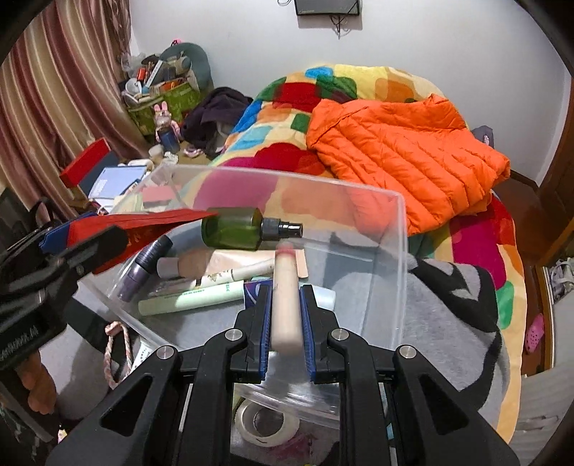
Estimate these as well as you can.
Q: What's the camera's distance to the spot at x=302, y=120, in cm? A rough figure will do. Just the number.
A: 57
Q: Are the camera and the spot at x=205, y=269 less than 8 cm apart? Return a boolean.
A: False
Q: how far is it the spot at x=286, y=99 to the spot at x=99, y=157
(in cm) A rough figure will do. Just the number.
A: 91
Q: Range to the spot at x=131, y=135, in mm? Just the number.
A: 1350
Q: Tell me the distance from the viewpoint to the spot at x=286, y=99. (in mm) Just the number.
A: 612
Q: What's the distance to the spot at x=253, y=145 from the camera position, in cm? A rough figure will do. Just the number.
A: 52
